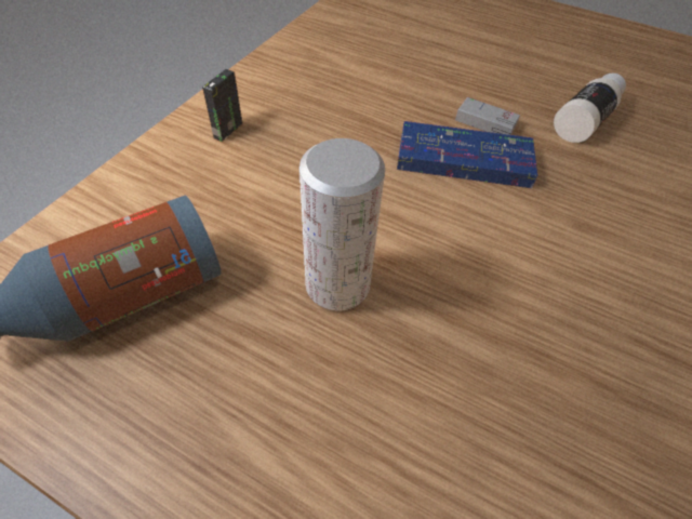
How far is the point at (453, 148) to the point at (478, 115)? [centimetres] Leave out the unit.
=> 7.2
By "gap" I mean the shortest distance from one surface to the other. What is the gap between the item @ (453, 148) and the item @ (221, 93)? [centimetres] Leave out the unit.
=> 17.4
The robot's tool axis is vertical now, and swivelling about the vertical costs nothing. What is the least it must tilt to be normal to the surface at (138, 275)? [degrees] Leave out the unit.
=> 57
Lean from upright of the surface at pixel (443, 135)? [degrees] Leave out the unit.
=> 90
